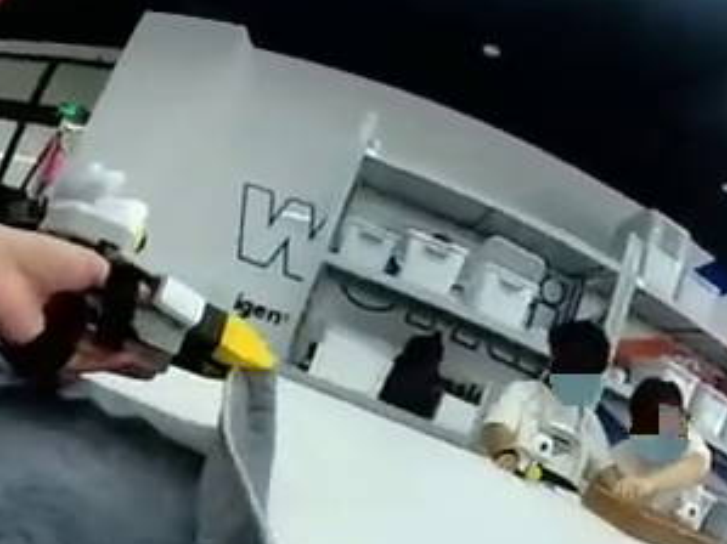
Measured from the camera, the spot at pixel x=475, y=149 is 3.17 metres away.
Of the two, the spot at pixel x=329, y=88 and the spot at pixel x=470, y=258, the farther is the spot at pixel x=329, y=88.
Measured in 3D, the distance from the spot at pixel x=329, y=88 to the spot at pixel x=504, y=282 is 1.65 metres.
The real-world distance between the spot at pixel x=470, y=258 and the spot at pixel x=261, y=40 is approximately 1.96 metres.
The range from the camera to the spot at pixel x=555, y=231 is 2.48 metres.
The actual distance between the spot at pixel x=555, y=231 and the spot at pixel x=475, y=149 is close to 0.93 metres.
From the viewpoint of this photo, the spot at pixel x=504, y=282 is 2.38 metres away.
